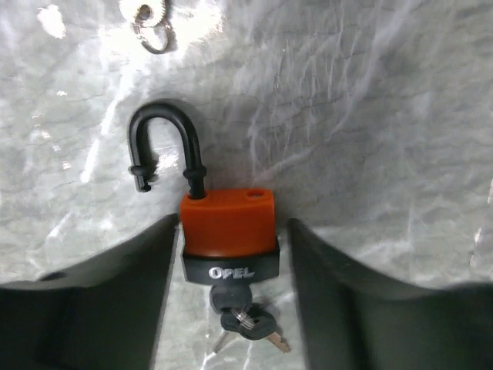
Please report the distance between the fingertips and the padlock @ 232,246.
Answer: 0.7 inches
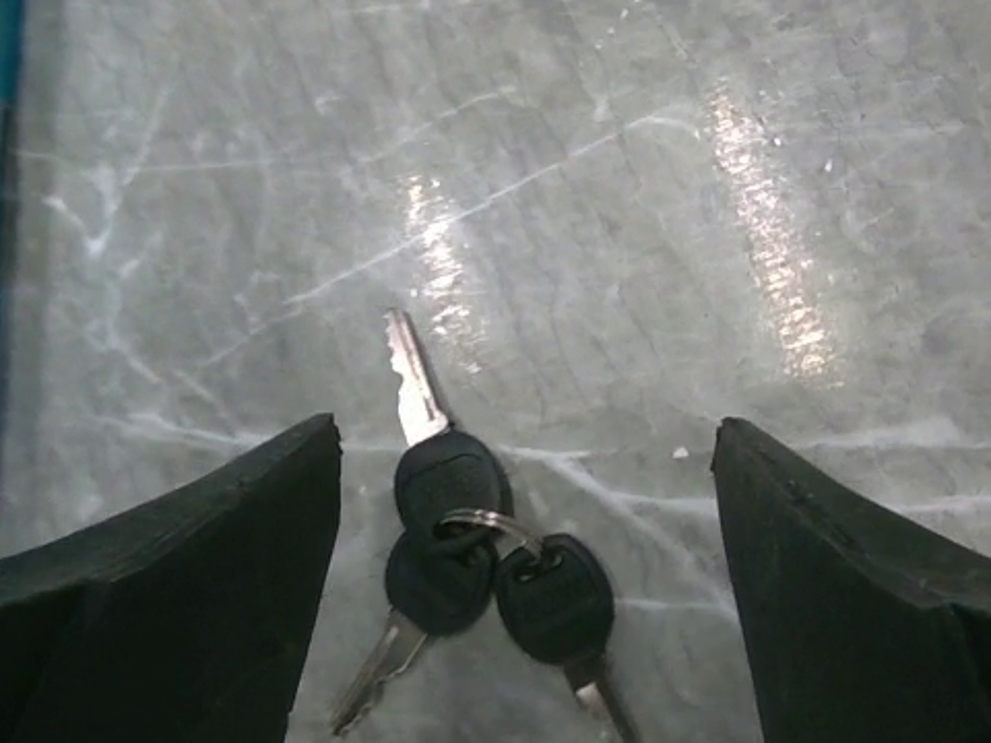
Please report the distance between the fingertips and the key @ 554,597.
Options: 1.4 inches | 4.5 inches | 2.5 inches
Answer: 1.4 inches
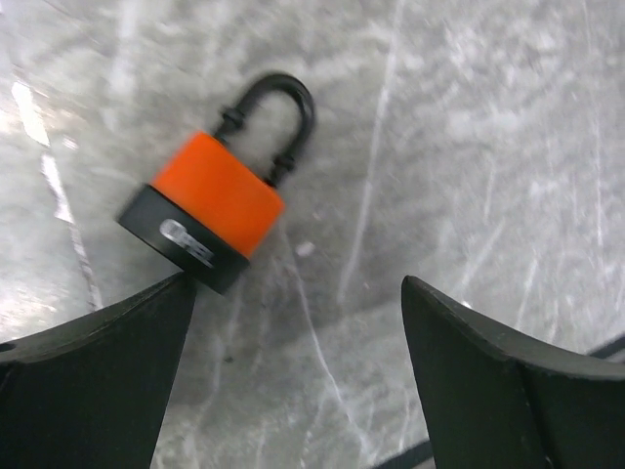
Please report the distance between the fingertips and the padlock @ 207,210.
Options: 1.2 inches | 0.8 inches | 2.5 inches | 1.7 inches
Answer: 1.7 inches
